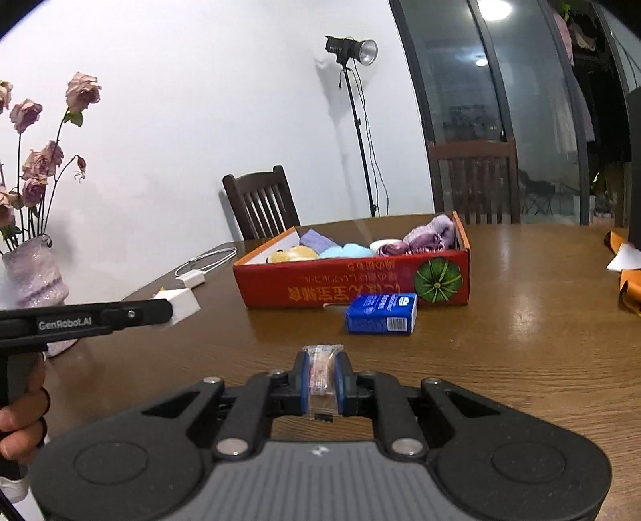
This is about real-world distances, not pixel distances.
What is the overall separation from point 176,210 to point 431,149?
3.512 feet

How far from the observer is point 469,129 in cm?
165.8

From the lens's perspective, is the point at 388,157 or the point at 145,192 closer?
the point at 145,192

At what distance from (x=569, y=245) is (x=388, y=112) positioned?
66.78 inches

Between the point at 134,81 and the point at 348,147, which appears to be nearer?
the point at 134,81

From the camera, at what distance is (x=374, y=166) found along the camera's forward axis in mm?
1905

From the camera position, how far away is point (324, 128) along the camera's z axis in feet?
5.845

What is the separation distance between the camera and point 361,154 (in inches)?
75.71

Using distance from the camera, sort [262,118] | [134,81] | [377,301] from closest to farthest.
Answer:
[377,301] → [134,81] → [262,118]

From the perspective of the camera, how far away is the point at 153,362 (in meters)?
0.361

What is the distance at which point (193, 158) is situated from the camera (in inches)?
35.35

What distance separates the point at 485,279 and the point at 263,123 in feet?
4.071

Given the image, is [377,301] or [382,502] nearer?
[382,502]

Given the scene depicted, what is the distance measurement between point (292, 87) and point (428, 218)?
4.635 ft

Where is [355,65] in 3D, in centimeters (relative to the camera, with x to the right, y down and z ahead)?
(22.2, -149.3, 156.4)

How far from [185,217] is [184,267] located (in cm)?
18.2

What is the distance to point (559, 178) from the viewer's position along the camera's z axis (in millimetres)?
1501

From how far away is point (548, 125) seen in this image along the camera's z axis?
136.3 cm

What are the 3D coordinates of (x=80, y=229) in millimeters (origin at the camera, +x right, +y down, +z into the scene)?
(-619, -154, 566)

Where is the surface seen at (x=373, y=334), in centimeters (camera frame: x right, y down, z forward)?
(5.8, 5.0, 33.3)

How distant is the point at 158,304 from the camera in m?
0.181

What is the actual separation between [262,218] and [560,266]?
104.5 cm

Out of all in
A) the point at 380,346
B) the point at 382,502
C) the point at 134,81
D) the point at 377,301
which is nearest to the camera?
the point at 382,502
